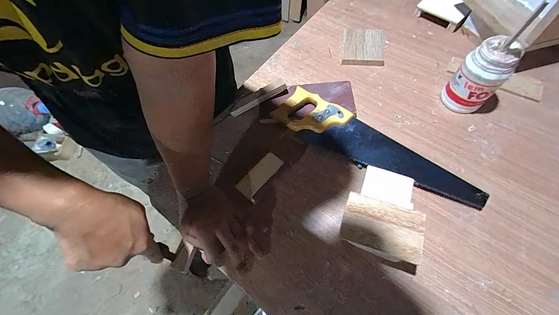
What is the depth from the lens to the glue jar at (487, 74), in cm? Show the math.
Opposite edges: (448, 109), (517, 39)
Actual span across the view ≈ 18.8 cm
Apparent span = √((517 − 448)² + (109 − 39)²) = 98 px
Focal length ≈ 240 px
Distance from the camera = focal length × actual span ÷ apparent span = 240 × 18.8 ÷ 98 = 46.0 cm
